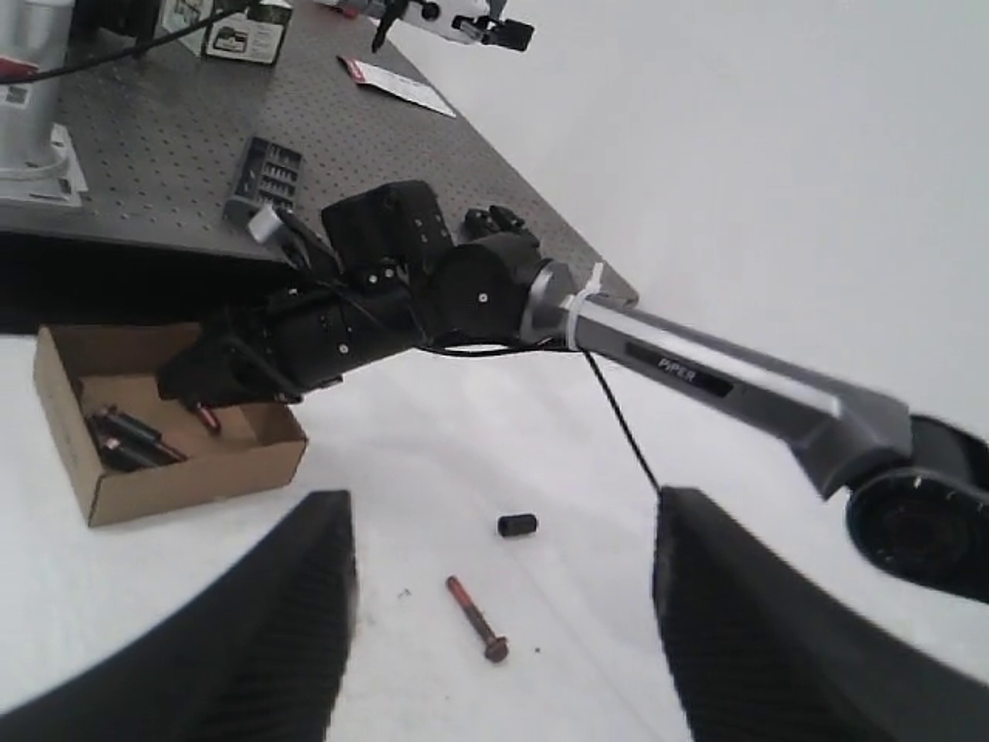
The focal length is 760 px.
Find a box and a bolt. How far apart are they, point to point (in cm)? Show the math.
Box: at (87, 367), depth ≈ 59.6 cm
Bolt: at (496, 645), depth ≈ 54.8 cm
Gap in the image plane ≈ 37.4 cm
Depth gap = 59.6 − 54.8 = 4.8 cm
Distance = √(gap in the image plane² + depth gap²) = √(37.4² + 4.8²) = 37.7 cm
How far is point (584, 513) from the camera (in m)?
0.739
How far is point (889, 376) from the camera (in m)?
0.840
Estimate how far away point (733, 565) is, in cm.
9.1
